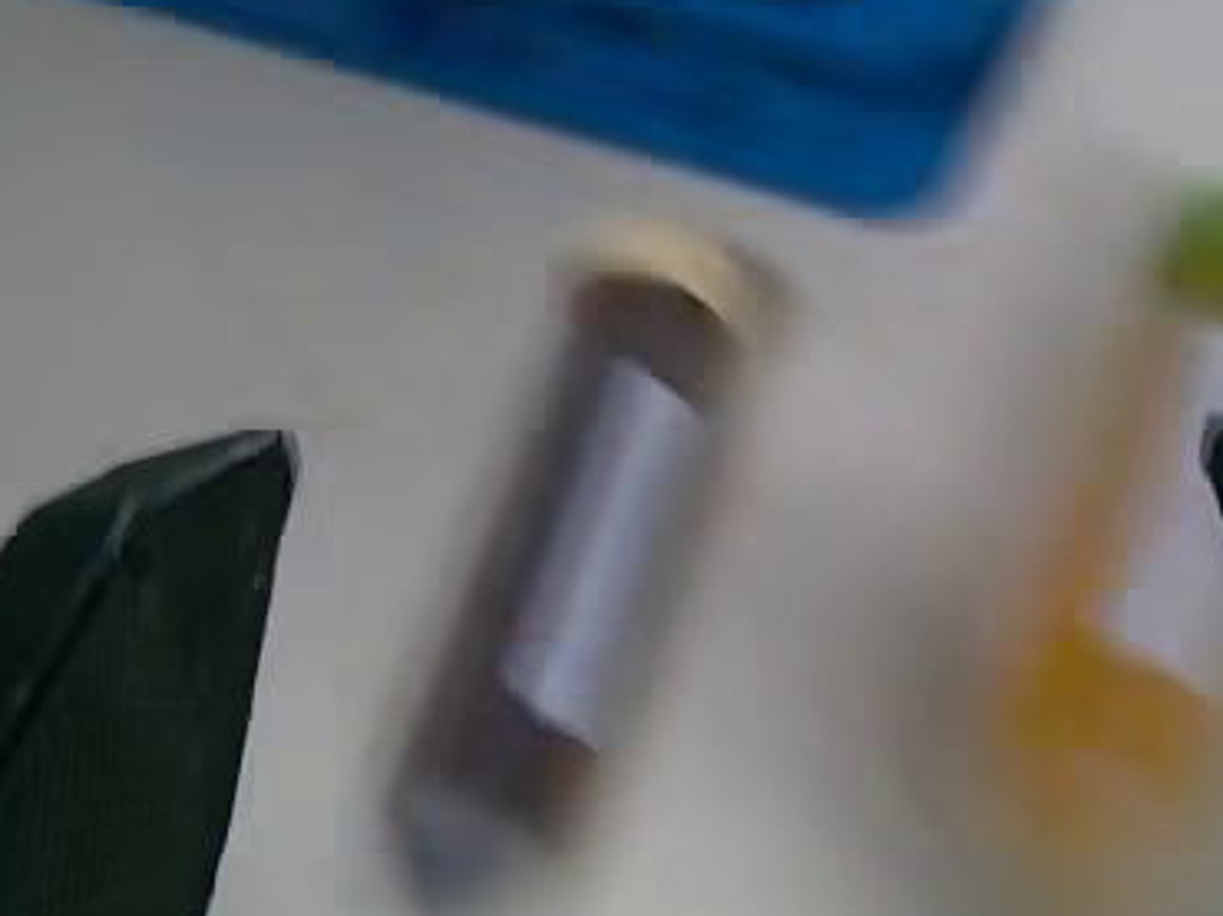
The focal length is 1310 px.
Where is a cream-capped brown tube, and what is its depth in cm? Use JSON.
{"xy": [553, 639], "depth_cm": 19.9}
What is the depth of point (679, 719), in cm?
21.2
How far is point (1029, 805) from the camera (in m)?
0.19
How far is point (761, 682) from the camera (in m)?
0.21
